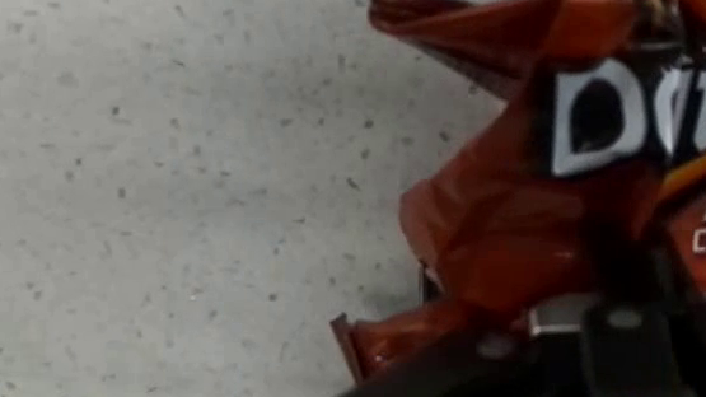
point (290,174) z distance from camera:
22.4cm.
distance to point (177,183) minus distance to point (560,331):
9.8cm.
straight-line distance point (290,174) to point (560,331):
10.6cm.
